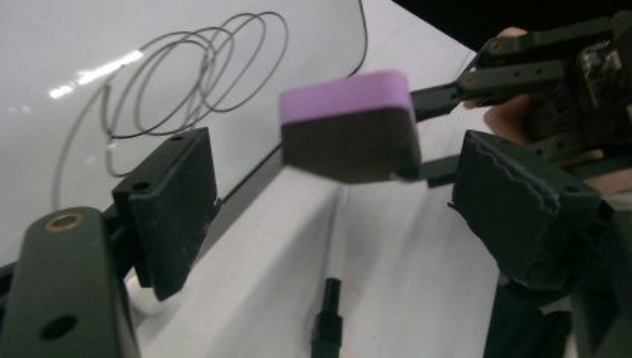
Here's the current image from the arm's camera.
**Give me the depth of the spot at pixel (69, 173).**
126 mm, roughly.

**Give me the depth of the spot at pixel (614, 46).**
154 mm, roughly.

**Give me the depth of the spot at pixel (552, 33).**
166 mm, roughly.

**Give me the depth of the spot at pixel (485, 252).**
268 mm, roughly.

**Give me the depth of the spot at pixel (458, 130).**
347 mm, roughly.

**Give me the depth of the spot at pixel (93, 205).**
134 mm, roughly.

